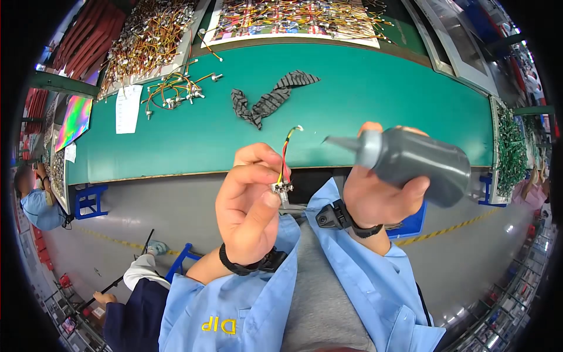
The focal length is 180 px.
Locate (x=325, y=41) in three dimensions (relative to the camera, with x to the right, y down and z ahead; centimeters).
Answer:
(9.0, -34.3, 33.0)

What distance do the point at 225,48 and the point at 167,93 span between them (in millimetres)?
191

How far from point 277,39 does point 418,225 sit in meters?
1.125

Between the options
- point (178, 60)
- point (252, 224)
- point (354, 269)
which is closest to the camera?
point (252, 224)

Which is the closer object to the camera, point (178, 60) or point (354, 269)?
point (354, 269)

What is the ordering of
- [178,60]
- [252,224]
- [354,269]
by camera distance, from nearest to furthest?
1. [252,224]
2. [354,269]
3. [178,60]

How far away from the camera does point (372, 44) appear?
329mm

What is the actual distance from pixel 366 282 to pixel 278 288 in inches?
5.15

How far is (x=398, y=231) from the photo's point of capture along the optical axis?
0.848m

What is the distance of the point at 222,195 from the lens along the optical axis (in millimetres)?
167

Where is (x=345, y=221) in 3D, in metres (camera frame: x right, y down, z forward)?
(0.080, 0.054, 0.241)

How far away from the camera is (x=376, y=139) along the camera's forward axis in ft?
0.373

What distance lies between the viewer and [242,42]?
329mm

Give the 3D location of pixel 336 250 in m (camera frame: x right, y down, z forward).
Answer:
(0.079, 0.109, 0.272)

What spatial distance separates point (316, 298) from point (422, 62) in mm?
653

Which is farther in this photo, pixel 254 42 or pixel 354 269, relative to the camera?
pixel 254 42

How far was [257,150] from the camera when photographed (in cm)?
16.3

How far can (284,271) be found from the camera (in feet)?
0.718

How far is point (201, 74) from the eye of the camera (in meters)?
0.339

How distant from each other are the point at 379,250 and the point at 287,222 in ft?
0.633

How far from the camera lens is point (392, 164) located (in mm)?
114

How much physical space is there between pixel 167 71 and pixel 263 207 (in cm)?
44.4
